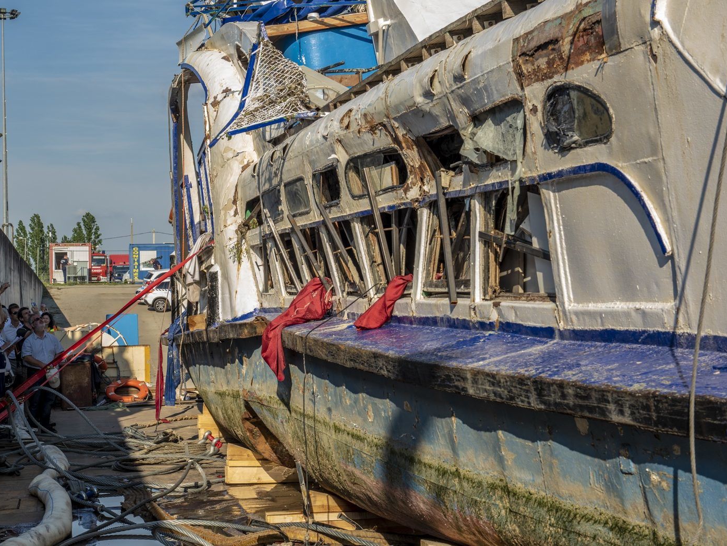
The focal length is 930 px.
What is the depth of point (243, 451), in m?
8.344
